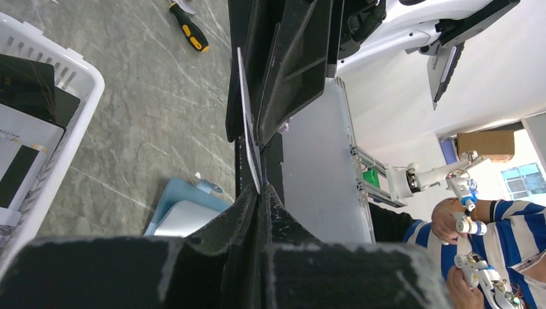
Query: Hey, can you tell me whether the white slatted basket at (23, 42) is closer to the camera or farther from it than the yellow-handled screwdriver at (194, 35)?
Result: Closer
Query: is the robot hand on the right or left of the yellow-handled screwdriver at (194, 35) in this shot?
Result: Right
Query: The yellow-handled screwdriver at (194, 35) is where the white slatted basket at (23, 42) has to end up. Which way does it move, left or right?
Result: Right
